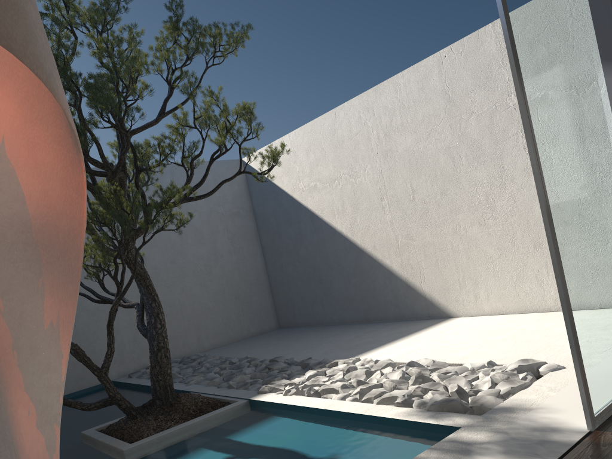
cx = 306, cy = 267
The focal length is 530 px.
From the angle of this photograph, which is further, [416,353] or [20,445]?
[416,353]

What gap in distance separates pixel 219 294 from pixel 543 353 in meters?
5.15

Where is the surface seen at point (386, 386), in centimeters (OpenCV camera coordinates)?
(54, 80, 355)

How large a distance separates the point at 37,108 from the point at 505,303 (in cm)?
548

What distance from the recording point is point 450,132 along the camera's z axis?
5.44 metres

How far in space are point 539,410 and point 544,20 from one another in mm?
1858

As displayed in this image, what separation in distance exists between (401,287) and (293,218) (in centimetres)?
211

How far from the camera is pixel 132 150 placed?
12.1 ft

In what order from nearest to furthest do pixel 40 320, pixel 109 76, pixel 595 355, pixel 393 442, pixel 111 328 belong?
pixel 40 320 → pixel 595 355 → pixel 393 442 → pixel 109 76 → pixel 111 328

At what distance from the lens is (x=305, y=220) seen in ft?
24.5

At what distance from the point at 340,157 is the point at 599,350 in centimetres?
475

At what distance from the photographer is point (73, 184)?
0.94 feet

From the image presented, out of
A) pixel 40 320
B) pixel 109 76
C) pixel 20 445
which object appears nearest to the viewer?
pixel 20 445

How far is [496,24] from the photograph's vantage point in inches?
192

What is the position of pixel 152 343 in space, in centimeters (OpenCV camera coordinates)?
(-118, 59, 407)

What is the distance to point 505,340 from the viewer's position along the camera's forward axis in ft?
13.8

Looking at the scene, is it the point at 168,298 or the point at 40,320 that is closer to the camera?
the point at 40,320

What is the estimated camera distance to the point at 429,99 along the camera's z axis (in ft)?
18.3

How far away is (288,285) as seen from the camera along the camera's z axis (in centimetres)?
803

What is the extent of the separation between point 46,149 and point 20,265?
2.9 inches

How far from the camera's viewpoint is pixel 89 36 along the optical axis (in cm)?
317

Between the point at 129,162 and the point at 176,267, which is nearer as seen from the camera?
the point at 129,162

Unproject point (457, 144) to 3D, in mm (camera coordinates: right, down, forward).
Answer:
(1550, -1258, 5409)
